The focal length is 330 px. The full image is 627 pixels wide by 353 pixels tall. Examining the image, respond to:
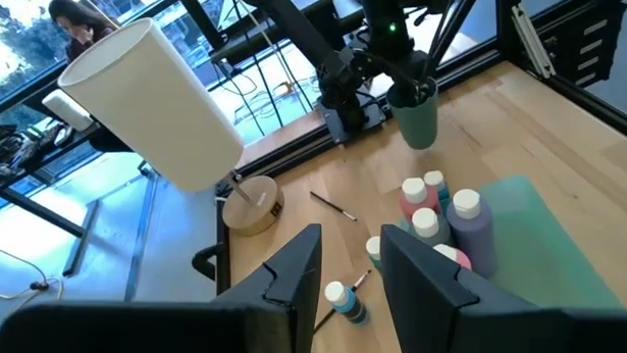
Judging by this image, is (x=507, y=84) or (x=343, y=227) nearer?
(x=343, y=227)

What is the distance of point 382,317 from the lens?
0.48 meters

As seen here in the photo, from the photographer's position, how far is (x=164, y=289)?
1.93m

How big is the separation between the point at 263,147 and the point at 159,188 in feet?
7.01

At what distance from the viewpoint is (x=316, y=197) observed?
69.3 centimetres

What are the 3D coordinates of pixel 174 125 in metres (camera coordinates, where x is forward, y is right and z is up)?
(0.499, -0.208, 0.076)

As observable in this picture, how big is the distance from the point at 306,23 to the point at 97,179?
343.0 cm

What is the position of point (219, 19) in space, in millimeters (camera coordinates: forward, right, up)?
(1166, -329, 550)

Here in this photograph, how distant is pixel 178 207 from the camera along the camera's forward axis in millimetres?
2400

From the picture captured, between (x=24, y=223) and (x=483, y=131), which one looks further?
(x=24, y=223)

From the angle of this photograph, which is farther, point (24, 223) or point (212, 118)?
point (24, 223)

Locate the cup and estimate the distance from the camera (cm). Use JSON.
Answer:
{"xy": [418, 121], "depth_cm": 55.8}

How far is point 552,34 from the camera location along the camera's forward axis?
68.3cm

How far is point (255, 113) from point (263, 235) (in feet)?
6.57

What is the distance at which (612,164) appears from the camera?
0.48m

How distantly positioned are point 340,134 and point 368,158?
0.10m

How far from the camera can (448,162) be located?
605 millimetres

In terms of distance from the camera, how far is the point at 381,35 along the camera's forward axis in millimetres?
500
